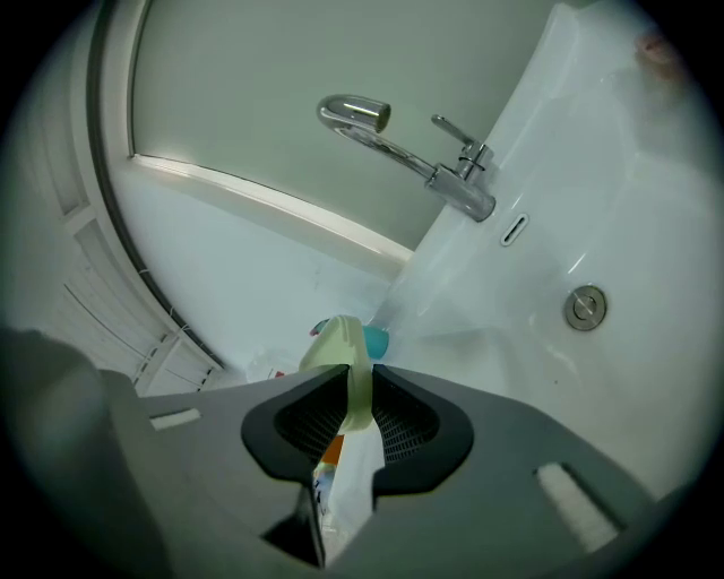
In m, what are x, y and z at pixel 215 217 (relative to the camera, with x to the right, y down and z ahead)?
(-0.462, -0.210, 0.411)

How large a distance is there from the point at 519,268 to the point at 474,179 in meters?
0.146

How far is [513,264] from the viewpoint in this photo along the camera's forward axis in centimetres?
16.5

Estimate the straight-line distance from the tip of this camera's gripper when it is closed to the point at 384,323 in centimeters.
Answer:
36.0

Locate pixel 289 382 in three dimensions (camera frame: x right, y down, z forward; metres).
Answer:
(-0.037, 0.048, 0.073)

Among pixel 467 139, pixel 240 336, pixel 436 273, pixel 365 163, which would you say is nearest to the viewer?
pixel 467 139

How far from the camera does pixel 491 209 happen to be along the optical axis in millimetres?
212

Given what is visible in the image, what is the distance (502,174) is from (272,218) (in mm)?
535

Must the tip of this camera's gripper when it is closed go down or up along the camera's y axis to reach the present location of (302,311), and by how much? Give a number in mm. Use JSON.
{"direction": "down", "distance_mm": 50}

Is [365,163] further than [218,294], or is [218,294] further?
[218,294]

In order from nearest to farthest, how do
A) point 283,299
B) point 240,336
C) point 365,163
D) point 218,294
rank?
1. point 365,163
2. point 283,299
3. point 218,294
4. point 240,336

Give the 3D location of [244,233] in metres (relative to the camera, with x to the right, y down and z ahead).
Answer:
(-0.350, -0.152, 0.433)

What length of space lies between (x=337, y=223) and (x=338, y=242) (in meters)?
0.082

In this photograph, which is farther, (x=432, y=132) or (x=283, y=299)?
(x=283, y=299)

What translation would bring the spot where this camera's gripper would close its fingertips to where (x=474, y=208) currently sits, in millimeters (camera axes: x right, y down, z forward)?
(176, -169, 114)

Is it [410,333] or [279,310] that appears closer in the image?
[410,333]

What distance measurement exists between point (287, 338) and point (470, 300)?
0.875 m

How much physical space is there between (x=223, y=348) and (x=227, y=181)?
2.145 meters

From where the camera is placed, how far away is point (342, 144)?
37.3cm

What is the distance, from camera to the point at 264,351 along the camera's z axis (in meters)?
1.100

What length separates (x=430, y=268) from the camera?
0.309 meters

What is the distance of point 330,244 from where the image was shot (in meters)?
0.450

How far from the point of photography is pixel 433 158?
35.3 cm

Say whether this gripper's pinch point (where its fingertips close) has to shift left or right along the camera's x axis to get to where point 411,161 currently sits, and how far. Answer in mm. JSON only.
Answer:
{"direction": "right", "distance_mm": 76}

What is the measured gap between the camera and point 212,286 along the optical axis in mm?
703

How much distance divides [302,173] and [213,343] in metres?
2.475

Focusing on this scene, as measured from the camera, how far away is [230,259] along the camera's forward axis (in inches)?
20.76
